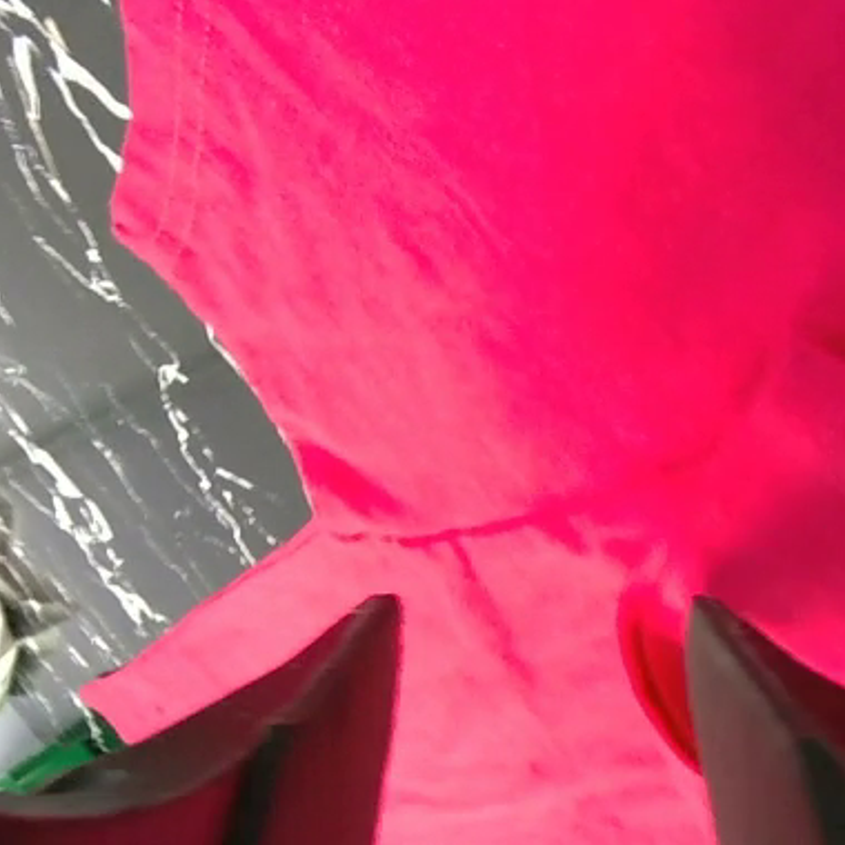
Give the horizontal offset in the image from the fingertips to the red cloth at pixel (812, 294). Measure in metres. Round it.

0.04 m right

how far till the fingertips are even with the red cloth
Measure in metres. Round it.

approx. 0.02 m

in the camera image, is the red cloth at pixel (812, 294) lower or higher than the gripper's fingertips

higher

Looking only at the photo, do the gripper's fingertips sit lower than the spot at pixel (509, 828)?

no

